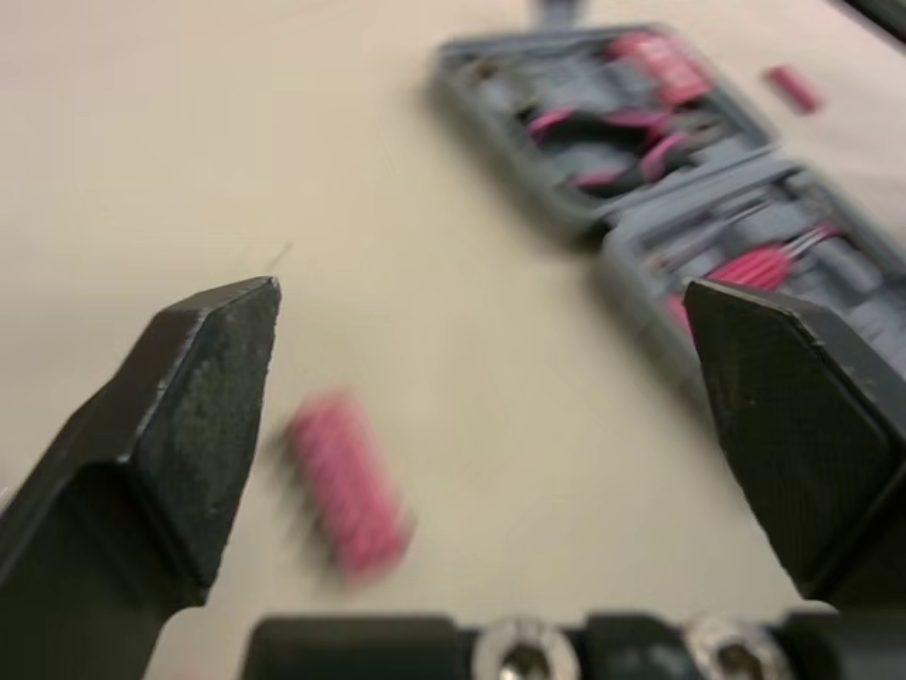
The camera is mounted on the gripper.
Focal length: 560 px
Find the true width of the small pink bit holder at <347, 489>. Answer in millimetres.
approximately 23 millimetres
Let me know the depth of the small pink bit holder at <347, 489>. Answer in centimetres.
approximately 16.9 centimetres
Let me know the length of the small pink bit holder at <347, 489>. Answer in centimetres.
approximately 5.8 centimetres
